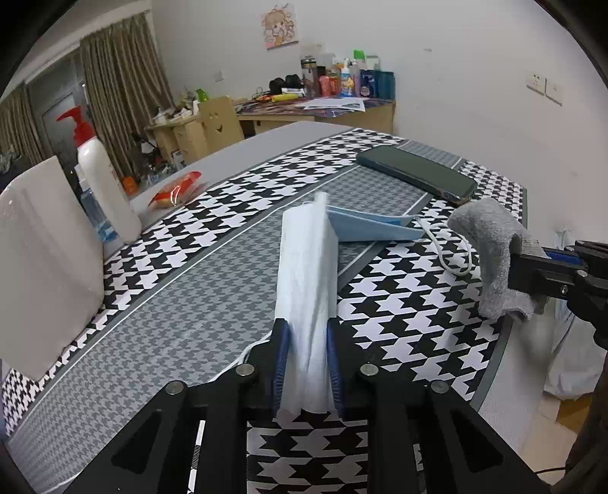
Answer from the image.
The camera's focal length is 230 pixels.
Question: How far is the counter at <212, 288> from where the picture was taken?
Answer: 18 centimetres

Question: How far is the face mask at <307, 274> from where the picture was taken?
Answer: 12 centimetres

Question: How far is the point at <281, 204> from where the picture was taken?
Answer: 25 centimetres

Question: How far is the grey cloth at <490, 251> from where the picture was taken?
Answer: 9 centimetres

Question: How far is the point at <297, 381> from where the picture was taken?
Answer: 10 centimetres

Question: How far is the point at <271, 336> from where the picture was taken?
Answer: 10 centimetres

